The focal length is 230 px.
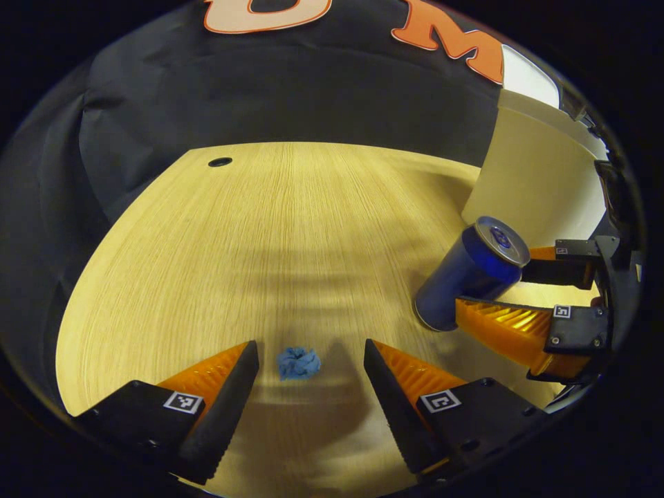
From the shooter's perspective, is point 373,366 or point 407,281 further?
point 407,281

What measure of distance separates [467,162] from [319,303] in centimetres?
68.7

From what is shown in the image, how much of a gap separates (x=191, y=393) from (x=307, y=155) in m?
0.44

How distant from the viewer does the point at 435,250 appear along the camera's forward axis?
9.83 inches

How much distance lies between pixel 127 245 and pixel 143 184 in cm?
27.7

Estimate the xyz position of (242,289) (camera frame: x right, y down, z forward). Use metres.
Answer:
(-0.078, 0.040, 0.179)

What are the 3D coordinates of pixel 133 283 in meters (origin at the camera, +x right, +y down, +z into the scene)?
(-0.201, 0.039, 0.156)

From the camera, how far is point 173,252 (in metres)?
0.19

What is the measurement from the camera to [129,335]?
0.12 metres

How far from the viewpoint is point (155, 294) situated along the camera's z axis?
6.10 inches

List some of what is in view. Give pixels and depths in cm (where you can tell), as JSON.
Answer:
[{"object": "can", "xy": [475, 273], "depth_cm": 12.7}, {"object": "cream garbage bin", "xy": [534, 180]}, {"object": "blue crumpled paper", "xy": [298, 363], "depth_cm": 13.9}, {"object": "wooden desktop", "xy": [281, 228], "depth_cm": 24.1}]

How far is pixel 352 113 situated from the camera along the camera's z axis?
1.356 ft

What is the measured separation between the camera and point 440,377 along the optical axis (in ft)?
0.28

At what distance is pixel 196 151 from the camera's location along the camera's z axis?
39.8 centimetres

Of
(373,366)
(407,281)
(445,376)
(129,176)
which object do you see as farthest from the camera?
(129,176)

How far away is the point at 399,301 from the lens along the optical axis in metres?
0.19

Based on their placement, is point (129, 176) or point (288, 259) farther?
point (129, 176)

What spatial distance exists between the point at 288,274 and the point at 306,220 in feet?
0.29
